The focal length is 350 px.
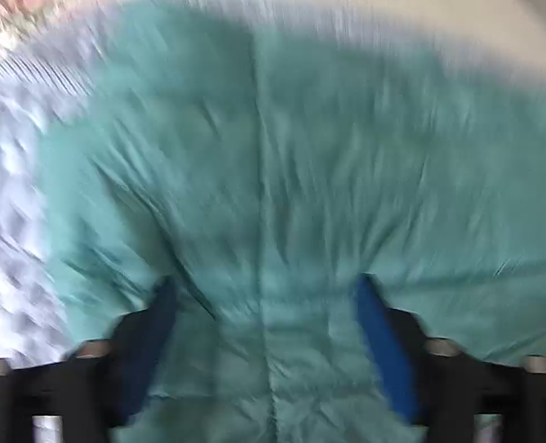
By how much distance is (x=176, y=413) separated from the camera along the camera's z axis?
0.497ft

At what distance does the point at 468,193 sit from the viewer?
0.259 m

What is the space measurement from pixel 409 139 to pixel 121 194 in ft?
0.736

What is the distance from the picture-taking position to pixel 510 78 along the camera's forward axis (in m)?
0.400

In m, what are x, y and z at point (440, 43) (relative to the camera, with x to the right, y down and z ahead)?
(0.233, -0.238, 0.388)

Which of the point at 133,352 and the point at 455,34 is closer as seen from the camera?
the point at 133,352

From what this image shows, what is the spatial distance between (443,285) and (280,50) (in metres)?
0.224

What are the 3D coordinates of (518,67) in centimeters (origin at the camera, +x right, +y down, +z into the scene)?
(42.2, -24.9, 43.4)

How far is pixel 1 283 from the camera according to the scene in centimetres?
17.4

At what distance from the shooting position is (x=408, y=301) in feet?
0.686

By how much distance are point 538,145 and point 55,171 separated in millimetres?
454

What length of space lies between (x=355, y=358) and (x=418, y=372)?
12.0 centimetres

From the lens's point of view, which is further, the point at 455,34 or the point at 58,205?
the point at 455,34

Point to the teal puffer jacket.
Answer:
(323, 174)

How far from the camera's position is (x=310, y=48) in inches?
10.75

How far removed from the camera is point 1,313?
167 millimetres

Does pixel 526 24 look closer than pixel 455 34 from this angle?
No

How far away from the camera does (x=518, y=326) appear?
21.0 cm
